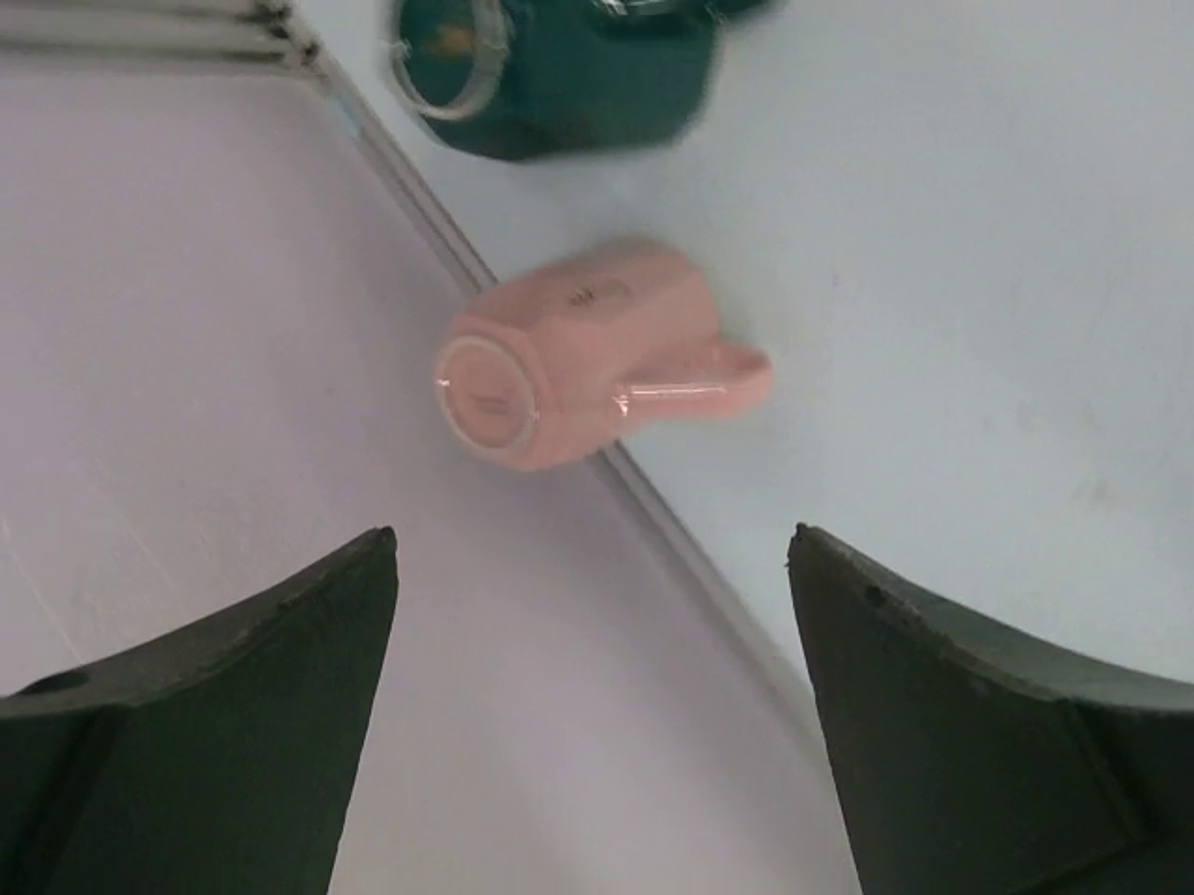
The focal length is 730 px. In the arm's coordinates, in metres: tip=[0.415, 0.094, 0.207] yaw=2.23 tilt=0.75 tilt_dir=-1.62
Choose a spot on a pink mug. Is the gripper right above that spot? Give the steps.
Pink mug: at (594, 345)
Going straight down, the gripper lands at: (873, 334)
Error right in the image ≈ -0.075 m
Error up in the image ≈ 0.004 m
Image right, in the arm's axes = (cos(yaw), sin(yaw)) = (cos(2.23), sin(2.23)) = (-0.612, 0.790)
Image up, in the arm's axes = (-sin(yaw), cos(yaw)) = (-0.790, -0.612)
Move = error right × image right + error up × image up = -0.075 × (-0.612, 0.790) + 0.004 × (-0.790, -0.612) = (0.043, -0.062) m
Goal = tip + move = (0.415, 0.094) + (0.043, -0.062) = (0.458, 0.032) m
Length of the move = √(0.043² + (-0.062)²) = 0.075 m
Lined up (within 0.02 m)? 0.075 ≥ 0.02, so no
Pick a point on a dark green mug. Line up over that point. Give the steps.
Dark green mug: at (512, 79)
Going straight down, the gripper lands at: (873, 334)
Error right in the image ≈ -0.084 m
Error up in the image ≈ 0.091 m
Image right, in the arm's axes = (cos(yaw), sin(yaw)) = (cos(2.23), sin(2.23)) = (-0.612, 0.790)
Image up, in the arm's axes = (-sin(yaw), cos(yaw)) = (-0.790, -0.612)
Move = error right × image right + error up × image up = -0.084 × (-0.612, 0.790) + 0.091 × (-0.790, -0.612) = (-0.020, -0.122) m
Goal = tip + move = (0.415, 0.094) + (-0.020, -0.122) = (0.395, -0.028) m
Length of the move = √((-0.020)² + (-0.122)²) = 0.124 m
Already lined up (within 0.02 m)? 0.124 ≥ 0.02, so no
